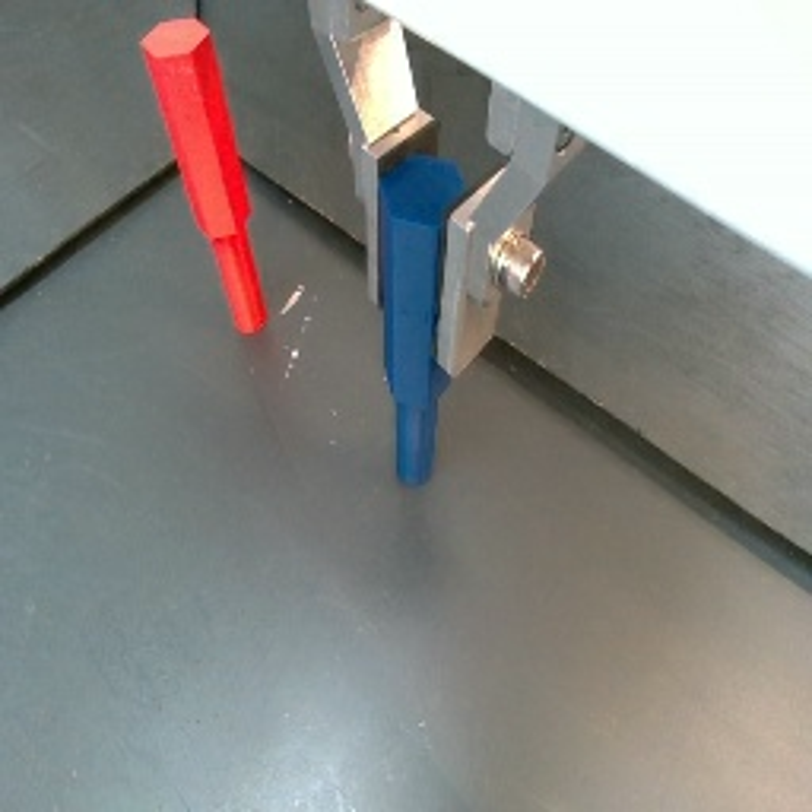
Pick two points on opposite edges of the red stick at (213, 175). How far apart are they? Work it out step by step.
Physical size ~ 2.0 cm
Opposite edges: (186, 182), (239, 169)
Size in the image = sqrt((239 - 186)**2 + (182 - 169)**2) = 55 px
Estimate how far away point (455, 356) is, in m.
0.136
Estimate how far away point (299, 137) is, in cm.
27.3
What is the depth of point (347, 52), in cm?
11.9
